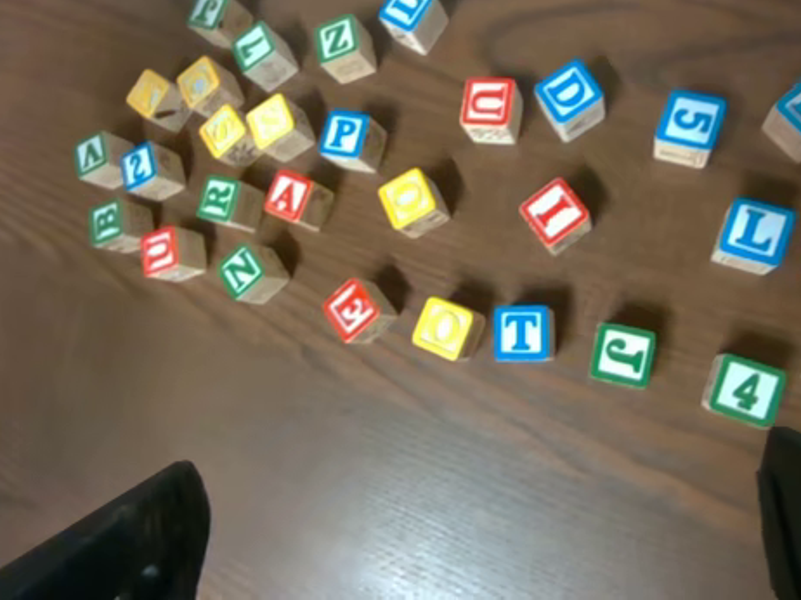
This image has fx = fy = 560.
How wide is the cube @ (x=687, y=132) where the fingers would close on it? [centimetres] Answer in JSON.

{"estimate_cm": 3.0}

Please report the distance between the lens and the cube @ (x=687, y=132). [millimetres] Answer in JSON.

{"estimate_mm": 303}

